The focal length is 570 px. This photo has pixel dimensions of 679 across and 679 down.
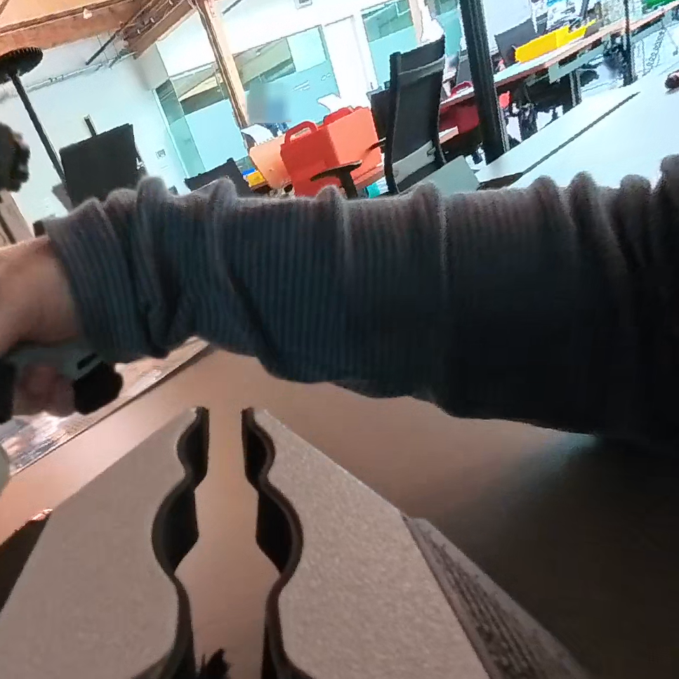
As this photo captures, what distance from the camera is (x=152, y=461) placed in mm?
103

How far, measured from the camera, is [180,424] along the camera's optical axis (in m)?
0.118

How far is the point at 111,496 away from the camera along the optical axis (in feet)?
0.300

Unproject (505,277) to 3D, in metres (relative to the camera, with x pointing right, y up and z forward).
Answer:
(0.056, 0.017, 0.231)

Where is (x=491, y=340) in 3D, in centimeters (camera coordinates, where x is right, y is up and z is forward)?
(5.3, -0.6, 23.1)

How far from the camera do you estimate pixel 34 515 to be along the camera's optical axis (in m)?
0.361

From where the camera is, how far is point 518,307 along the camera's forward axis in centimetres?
22.9

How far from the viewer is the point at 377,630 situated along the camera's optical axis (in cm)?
7.1

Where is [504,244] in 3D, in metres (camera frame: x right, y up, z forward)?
(0.055, 0.028, 0.234)

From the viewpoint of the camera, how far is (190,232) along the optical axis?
0.231m

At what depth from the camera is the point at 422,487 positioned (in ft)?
0.882

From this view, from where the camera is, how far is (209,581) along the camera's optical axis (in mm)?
243
